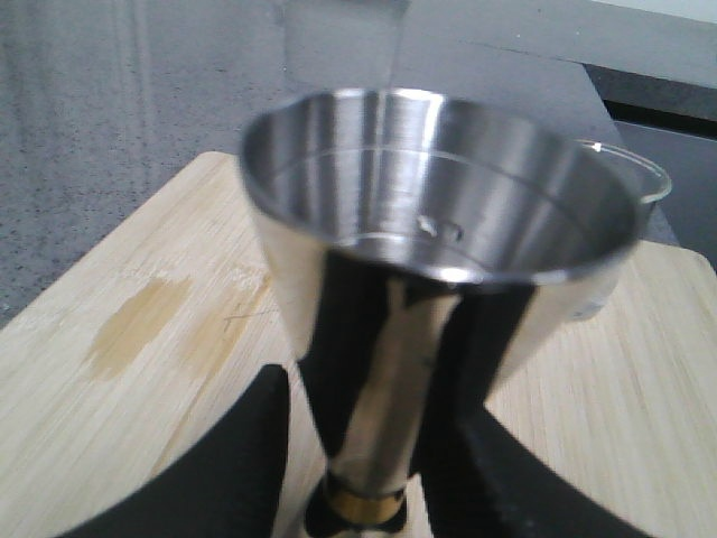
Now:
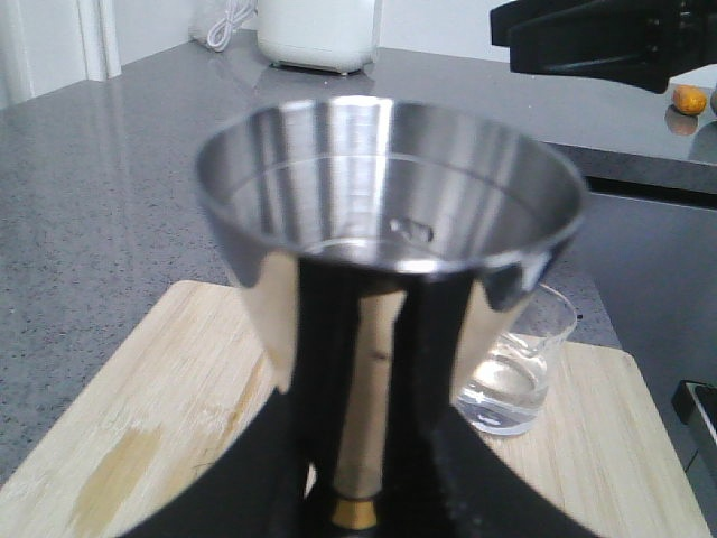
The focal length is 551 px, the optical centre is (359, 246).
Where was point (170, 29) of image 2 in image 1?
out of view
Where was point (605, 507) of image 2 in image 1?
[685, 393]
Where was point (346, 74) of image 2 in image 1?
out of view
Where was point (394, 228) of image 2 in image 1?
moved
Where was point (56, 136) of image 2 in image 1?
[76, 20]
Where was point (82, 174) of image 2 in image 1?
[102, 55]
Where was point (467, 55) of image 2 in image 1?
out of view
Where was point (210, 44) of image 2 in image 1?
out of view
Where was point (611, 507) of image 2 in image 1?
[692, 393]
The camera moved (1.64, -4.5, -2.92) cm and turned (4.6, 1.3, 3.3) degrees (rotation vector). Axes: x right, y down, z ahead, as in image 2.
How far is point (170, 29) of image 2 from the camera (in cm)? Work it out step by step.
Match in image 1: out of view, so can't triangulate
Estimated depth ~ 101.5 cm
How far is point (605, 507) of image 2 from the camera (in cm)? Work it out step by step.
Match in image 1: (685, 393)
Lens distortion: small
With the camera's turn undone = (685, 393) rotated by (-4.6, -1.3, -3.3) degrees = (685, 420)
Parallax in y = 420 - 507 = -87 px
Pixels from centre = 420 - 246 = 174 px
Depth = (focal length * move down - pixels from centre * move ahead) / parallax = (551 * (-4.5) - 174 * (-2.92)) / (-87) = (-2479.5 - (-508.08)) / (-87) = -1971.42 / (-87) = 22.7 cm
